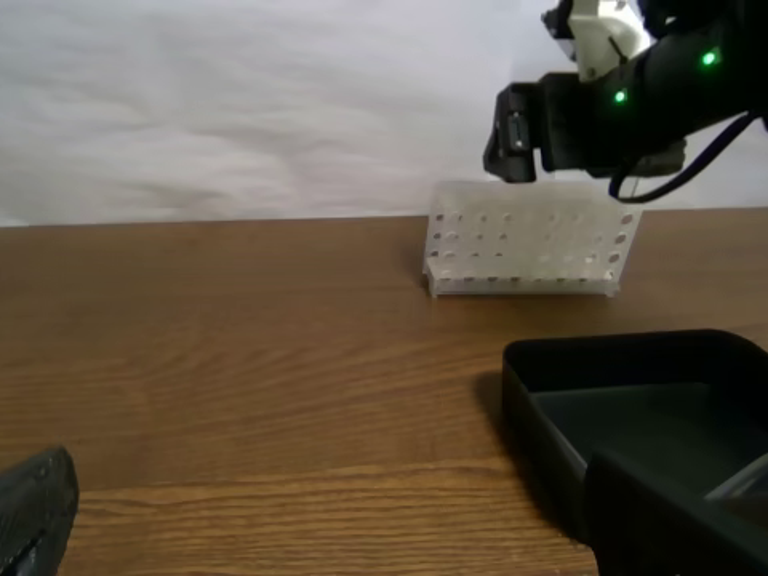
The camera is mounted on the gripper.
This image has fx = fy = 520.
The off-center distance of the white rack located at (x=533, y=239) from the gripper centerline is 0.18 m to the right.
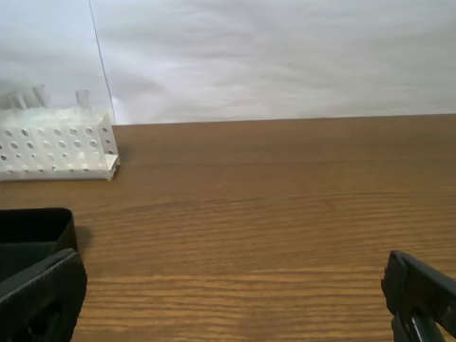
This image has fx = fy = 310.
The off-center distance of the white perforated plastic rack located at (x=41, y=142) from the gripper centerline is 0.29 m to the left.
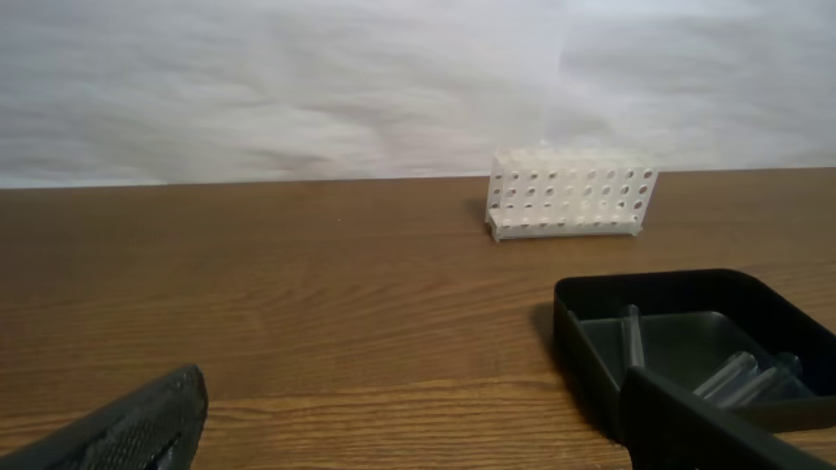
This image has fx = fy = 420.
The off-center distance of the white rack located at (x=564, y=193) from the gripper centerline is 0.16 m to the right.
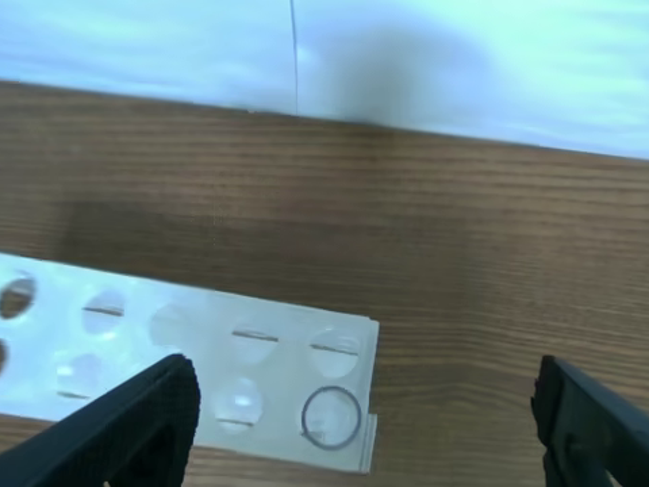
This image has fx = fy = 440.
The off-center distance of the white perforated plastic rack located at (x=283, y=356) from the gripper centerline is 0.03 m to the left.
